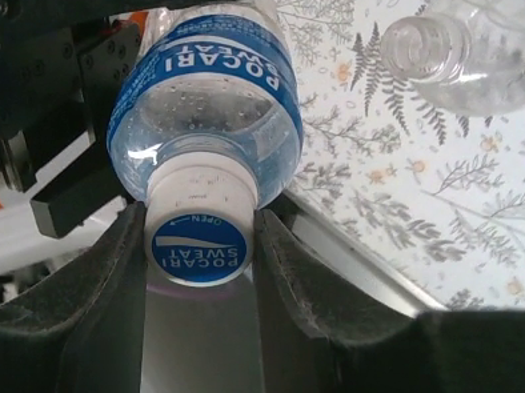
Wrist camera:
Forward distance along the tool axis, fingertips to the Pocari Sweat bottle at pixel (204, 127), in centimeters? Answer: About 2.3 centimeters, forward only.
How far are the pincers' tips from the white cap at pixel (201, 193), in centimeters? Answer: About 2.0 centimeters.
